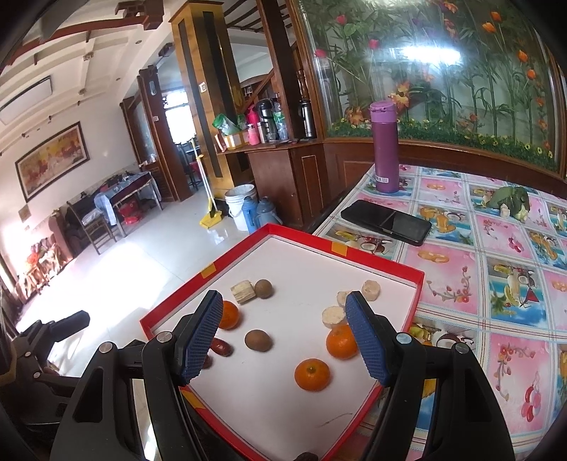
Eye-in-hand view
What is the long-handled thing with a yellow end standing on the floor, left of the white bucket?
A broom or mop
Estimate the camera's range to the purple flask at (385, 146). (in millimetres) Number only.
437
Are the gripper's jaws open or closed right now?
The gripper is open.
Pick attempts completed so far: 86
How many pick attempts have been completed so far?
So far, 86 pick attempts have been completed.
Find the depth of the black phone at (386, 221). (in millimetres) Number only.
365
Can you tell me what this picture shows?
A black gripper is held over a red-rimmed white tray of small round items beside a table with a colourful fruit-and-drinks cover, in a bright room with wooden trim.
